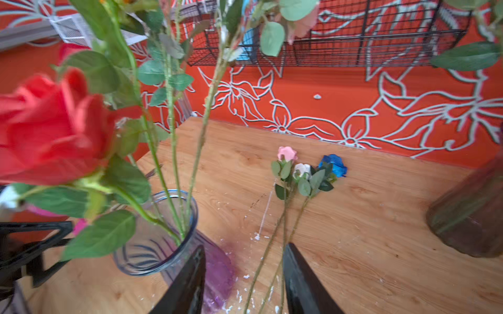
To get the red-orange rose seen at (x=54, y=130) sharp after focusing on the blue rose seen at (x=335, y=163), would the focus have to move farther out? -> no
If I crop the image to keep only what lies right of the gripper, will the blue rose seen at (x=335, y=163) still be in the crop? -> yes
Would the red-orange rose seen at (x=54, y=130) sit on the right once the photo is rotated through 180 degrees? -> yes
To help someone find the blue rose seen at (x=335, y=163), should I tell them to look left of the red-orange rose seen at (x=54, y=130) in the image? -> no
